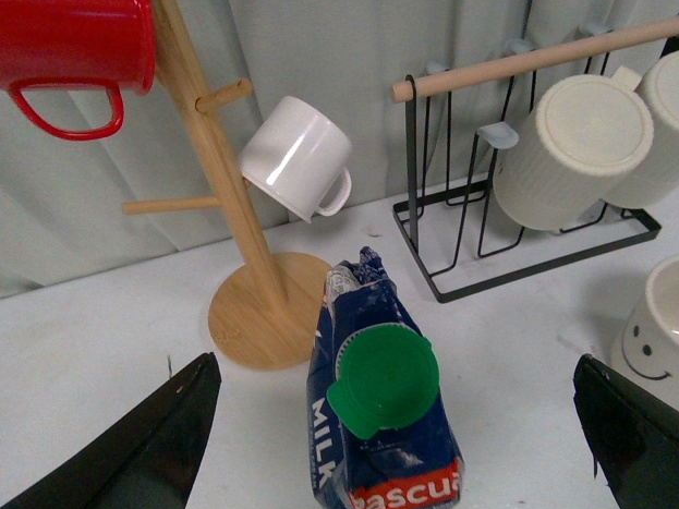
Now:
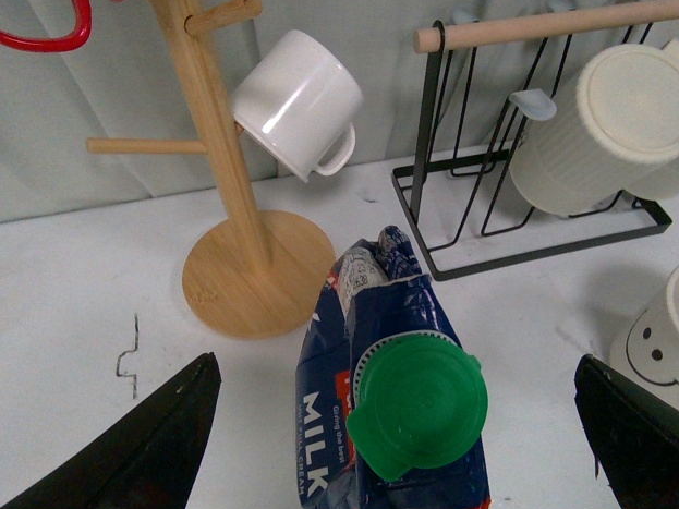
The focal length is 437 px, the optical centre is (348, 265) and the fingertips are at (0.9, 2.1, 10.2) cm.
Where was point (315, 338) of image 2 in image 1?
[319, 352]
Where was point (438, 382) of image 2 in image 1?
[398, 359]
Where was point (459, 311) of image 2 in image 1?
[464, 328]
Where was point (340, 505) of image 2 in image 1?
[340, 481]
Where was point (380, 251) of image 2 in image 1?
[357, 267]
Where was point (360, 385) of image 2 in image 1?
[339, 369]
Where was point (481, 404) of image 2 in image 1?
[434, 374]
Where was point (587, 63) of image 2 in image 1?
[543, 95]
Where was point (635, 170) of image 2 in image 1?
[600, 183]
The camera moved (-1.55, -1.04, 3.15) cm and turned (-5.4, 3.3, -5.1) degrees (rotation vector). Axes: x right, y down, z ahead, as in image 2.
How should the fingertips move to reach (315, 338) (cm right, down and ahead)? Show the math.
Match in image 1: (319, 352)
Lens distortion: small
Corrected for the turn = (319, 352) rotated by (5.4, -3.3, 5.1) degrees = (288, 306)
Parallax in y = 306 - 338 = -32 px
Pixels from centre = 306 - 265 = 41 px
Depth = (focal length * move down - pixels from centre * move ahead) / parallax = (437 * (-1.04) - 41 * 3.15) / (-32) = (-454.48 - 129.15) / (-32) = -583.63 / (-32) = 18.2 cm
Right of the camera = (x - centre x) * depth / focal length = (315 - 348) * 18.2 / 437 = -1.4 cm
Down from the camera = (y - centre y) * depth / focal length = (338 - 265) * 18.2 / 437 = 3.0 cm
Offset = (right, down, depth) - fingertips = (-1.4, 3.0, 18.2) - (0.9, 2.1, 10.2) = (-2.3, 0.9, 8.0) cm
Between the fingers? no
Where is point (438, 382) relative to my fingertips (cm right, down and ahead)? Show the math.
Match in image 1: (398, 359)
Lens distortion: small
Corrected for the turn = (398, 359) rotated by (5.4, -3.3, 5.1) degrees = (366, 319)
Parallax in x = 366 - 438 = -72 px
Pixels from centre = 366 - 348 = 18 px
Depth = (focal length * move right - pixels from centre * move ahead) / parallax = (437 * (-1.55) - 18 * 3.15) / (-72) = (-677.35 - 56.7) / (-72) = -734.05 / (-72) = 10.2 cm
Right of the camera = (x - centre x) * depth / focal length = (438 - 348) * 10.2 / 437 = 2.1 cm
Down from the camera = (y - centre y) * depth / focal length = (382 - 265) * 10.2 / 437 = 2.7 cm
Offset = (right, down, depth) - fingertips = (2.1, 2.7, 10.2) - (0.9, 2.1, 10.2) = (1.2, 0.6, 0.0) cm
Between the fingers? yes
